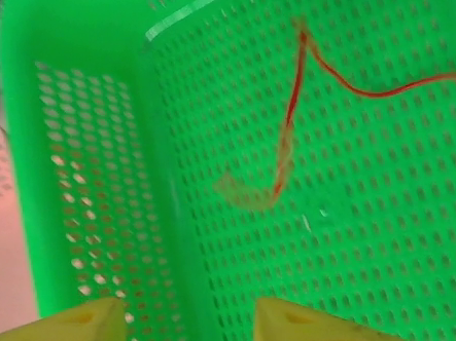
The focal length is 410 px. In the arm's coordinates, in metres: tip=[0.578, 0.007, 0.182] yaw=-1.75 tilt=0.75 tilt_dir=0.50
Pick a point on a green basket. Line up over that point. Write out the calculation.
Green basket: at (147, 34)
Where the gripper would land: (327, 252)
Error right in the image ≈ -0.111 m
Error up in the image ≈ 0.146 m
Image right, in the arm's axes = (cos(yaw), sin(yaw)) = (cos(-1.75), sin(-1.75)) = (-0.178, -0.984)
Image up, in the arm's axes = (-sin(yaw), cos(yaw)) = (0.984, -0.178)
Move = error right × image right + error up × image up = -0.111 × (-0.178, -0.984) + 0.146 × (0.984, -0.178) = (0.163, 0.083) m
Goal = tip + move = (0.578, 0.007) + (0.163, 0.083) = (0.741, 0.090) m
Length of the move = √(0.163² + 0.083²) = 0.183 m
Lined up to begin with (within 0.02 m)? 0.183 ≥ 0.02, so no
